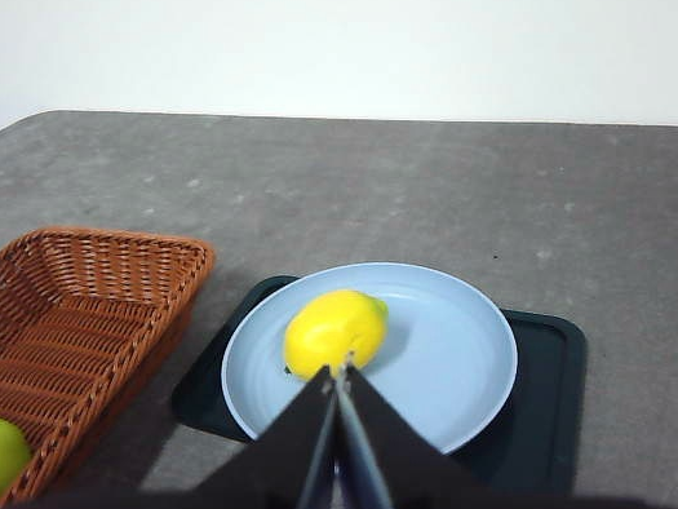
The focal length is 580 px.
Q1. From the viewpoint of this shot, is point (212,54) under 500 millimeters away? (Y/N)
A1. N

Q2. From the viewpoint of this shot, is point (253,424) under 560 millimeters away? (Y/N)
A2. Y

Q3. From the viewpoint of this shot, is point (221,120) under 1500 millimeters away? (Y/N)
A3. Y

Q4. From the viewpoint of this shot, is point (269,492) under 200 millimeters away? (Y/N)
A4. Y

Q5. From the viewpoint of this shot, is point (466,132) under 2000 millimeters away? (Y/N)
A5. Y

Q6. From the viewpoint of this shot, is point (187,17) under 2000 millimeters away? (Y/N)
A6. Y

